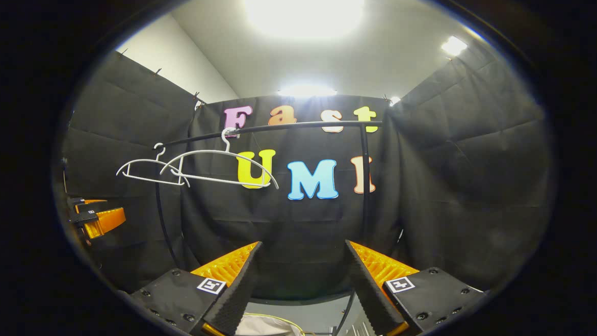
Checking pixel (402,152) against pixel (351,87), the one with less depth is pixel (402,152).
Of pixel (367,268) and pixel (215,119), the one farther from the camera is pixel (215,119).
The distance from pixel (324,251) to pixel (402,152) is 99.9 cm.
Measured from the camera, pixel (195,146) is 118.3 cm away.
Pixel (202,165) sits 110.6 cm from the camera.
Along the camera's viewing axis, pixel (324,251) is 96.4 cm out.
